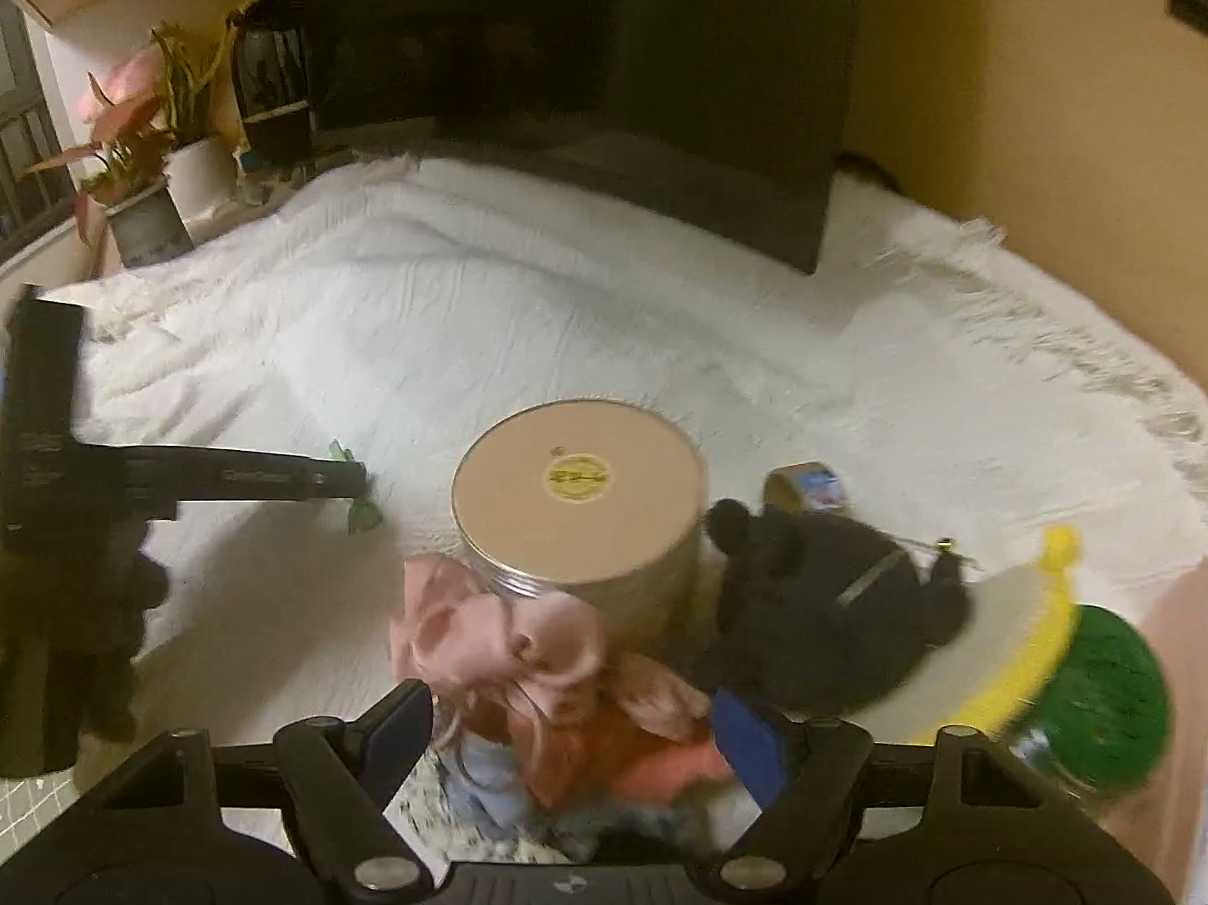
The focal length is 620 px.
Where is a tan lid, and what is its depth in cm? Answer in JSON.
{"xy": [579, 482], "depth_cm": 17.7}
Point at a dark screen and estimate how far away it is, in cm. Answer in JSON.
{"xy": [564, 91], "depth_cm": 33.3}
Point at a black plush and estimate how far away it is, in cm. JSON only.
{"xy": [821, 616], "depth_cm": 17.7}
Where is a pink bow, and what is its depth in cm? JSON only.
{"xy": [505, 648], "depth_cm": 15.7}
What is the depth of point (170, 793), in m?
0.066
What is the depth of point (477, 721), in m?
0.166
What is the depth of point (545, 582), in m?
0.159
